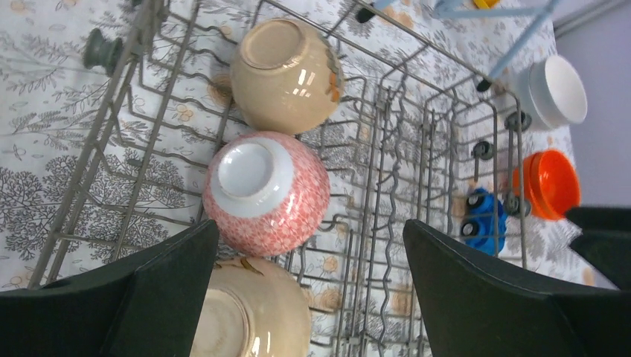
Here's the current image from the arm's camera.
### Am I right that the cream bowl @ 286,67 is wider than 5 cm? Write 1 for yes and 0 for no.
1

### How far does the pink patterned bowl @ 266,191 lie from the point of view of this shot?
23.9 cm

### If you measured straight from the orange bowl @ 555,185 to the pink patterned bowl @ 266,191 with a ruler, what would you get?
51.8 cm

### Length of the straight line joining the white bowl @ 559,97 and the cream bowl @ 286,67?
47.0 cm

